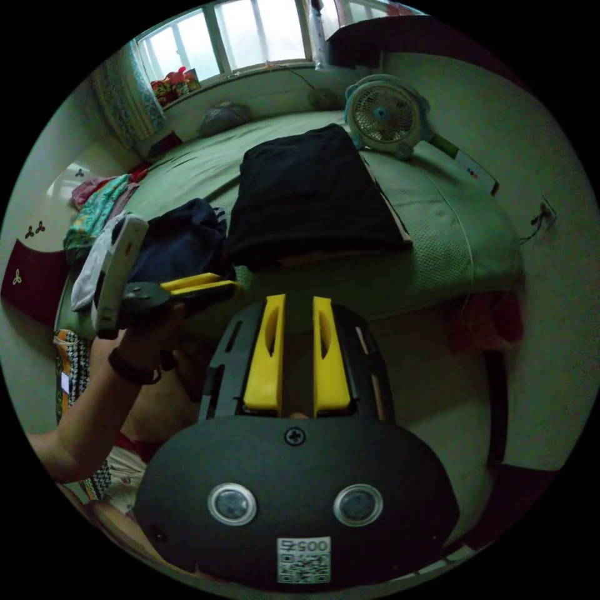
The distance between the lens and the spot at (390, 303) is 30.8 centimeters.
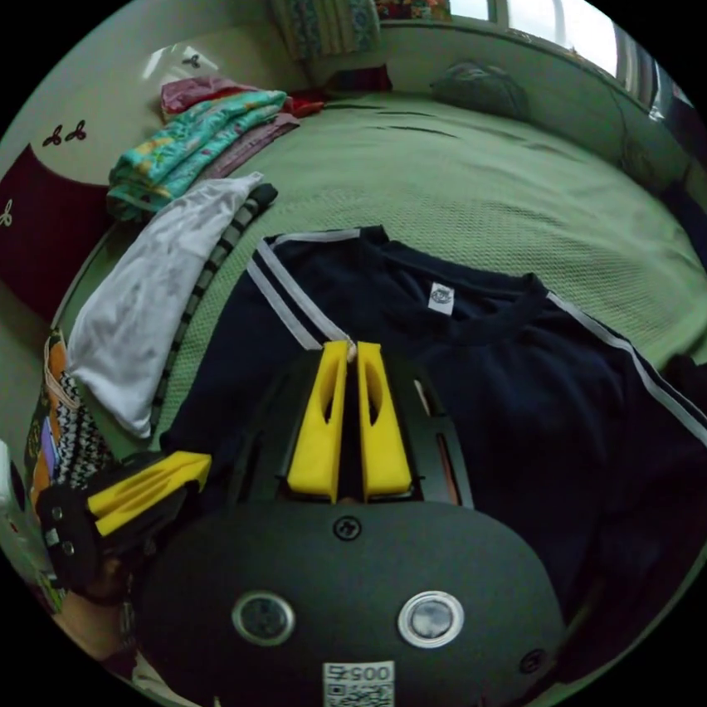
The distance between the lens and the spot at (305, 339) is 19.8 centimeters.
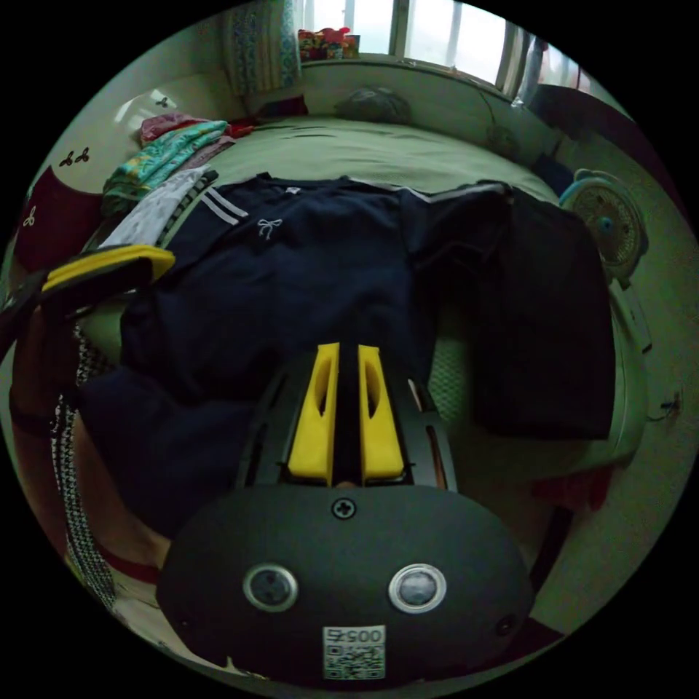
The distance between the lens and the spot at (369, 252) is 24.5 centimeters.
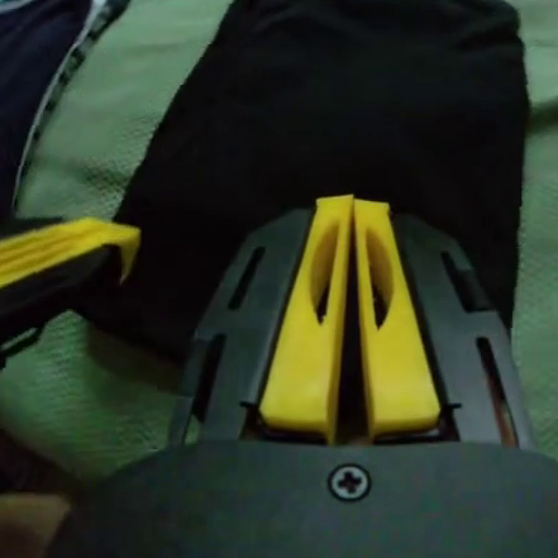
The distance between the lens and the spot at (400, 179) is 21.8 centimeters.
